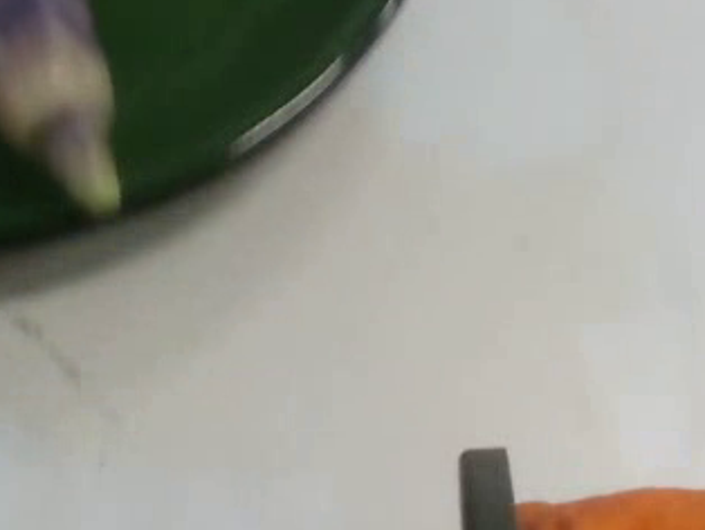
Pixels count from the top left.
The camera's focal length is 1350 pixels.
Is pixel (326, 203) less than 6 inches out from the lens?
no
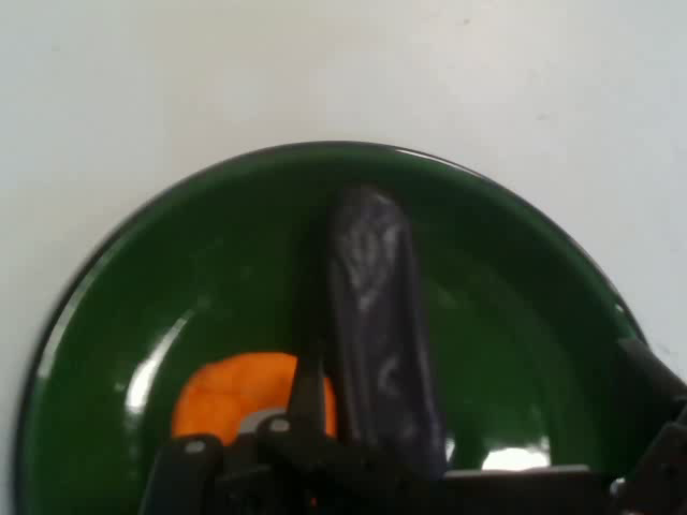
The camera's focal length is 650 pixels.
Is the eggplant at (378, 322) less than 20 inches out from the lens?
yes
